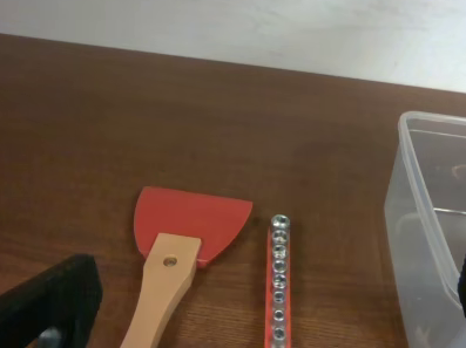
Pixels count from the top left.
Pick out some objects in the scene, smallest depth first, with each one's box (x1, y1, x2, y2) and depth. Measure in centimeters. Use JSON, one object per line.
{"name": "red strip with metal studs", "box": [264, 214, 291, 348], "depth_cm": 27.3}
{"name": "red spatula with wooden handle", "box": [121, 187, 252, 348], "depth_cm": 29.8}

